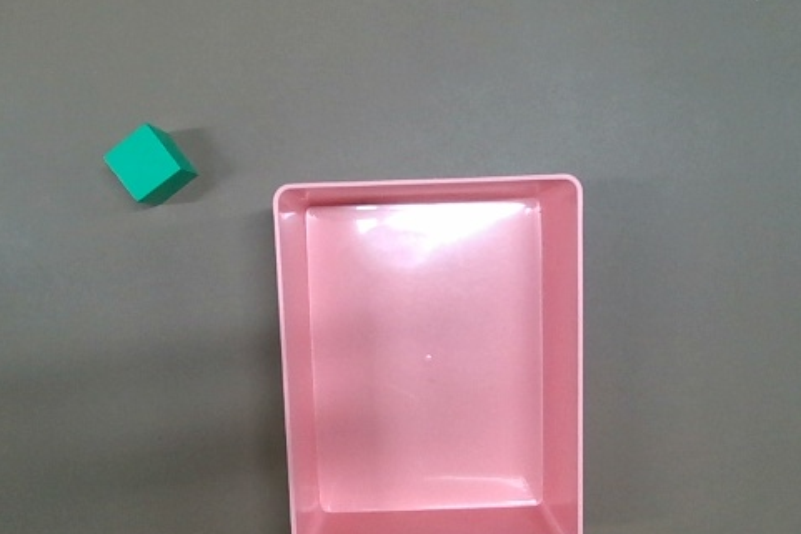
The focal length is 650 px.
Q1. If a hand at the photo's centre reaches for the green cube at (147,162), does it go left or right? Answer in JSON.
A1. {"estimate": "left"}

Q2. Which side edge of the frame is the green cube at (147,162) closest to: right or left? Answer in JSON.
A2. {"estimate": "left"}

